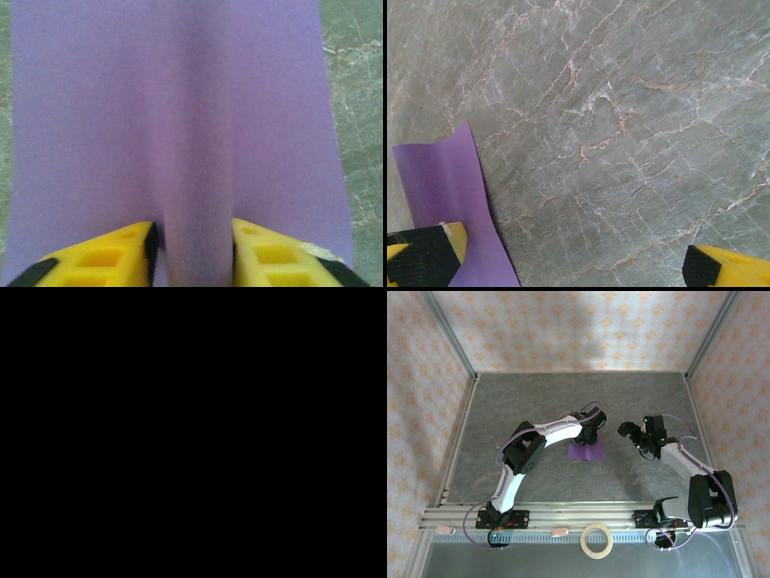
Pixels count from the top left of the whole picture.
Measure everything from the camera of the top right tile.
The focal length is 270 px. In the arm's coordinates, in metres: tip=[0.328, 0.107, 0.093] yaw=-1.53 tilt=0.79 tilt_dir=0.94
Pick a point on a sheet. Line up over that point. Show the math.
Sheet: at (445, 180)
Spot straight below the gripper: (636, 219)
Offset right in the image ≈ -0.190 m
Offset up in the image ≈ 0.014 m
Image right, in the arm's axes = (cos(yaw), sin(yaw)) = (cos(-1.53), sin(-1.53)) = (0.041, -0.999)
Image up, in the arm's axes = (-sin(yaw), cos(yaw)) = (0.999, 0.041)
Move = offset right * image right + offset up * image up = -0.190 * (0.041, -0.999) + 0.014 * (0.999, 0.041) = (0.006, 0.190) m
New position = tip + move = (0.328, 0.107) + (0.006, 0.190) = (0.334, 0.297) m
Distance to move = sqrt(0.006^2 + 0.190^2) = 0.190 m
Lined up before the move (within 0.02 m)? 0.190 >= 0.02, so no
